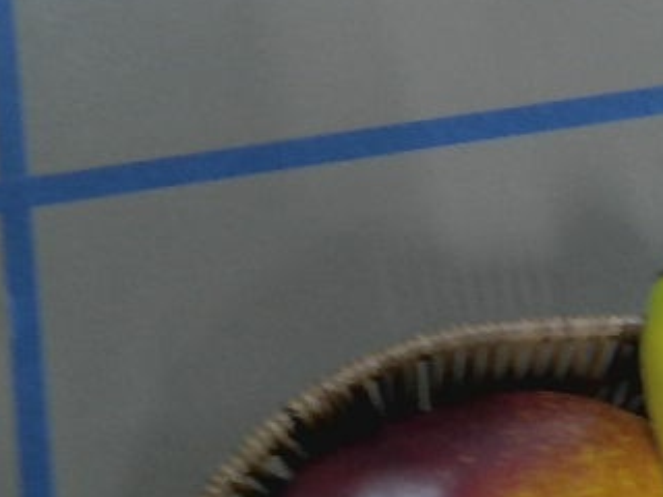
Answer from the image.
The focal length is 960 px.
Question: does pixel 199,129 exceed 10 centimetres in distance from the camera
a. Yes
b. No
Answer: a.

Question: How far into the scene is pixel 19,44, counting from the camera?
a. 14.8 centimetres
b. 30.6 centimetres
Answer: b.

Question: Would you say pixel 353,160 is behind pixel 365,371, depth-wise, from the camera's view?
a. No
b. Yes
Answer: b.

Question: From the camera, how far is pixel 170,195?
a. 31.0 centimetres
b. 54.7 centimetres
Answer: a.

